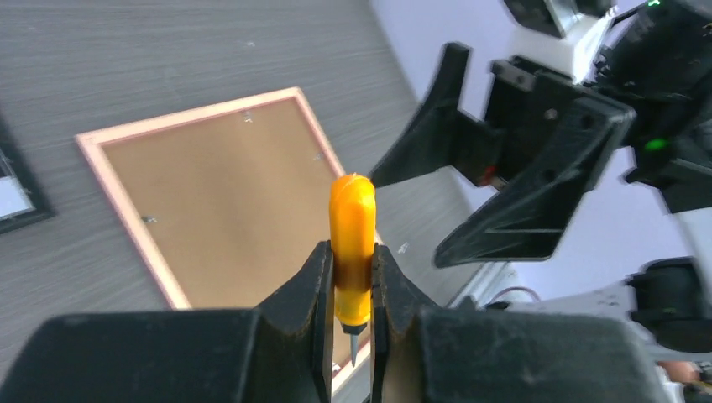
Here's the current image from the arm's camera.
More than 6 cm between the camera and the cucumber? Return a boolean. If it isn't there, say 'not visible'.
not visible
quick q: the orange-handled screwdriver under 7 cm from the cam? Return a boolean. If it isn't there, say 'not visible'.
false
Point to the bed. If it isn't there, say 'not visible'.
not visible
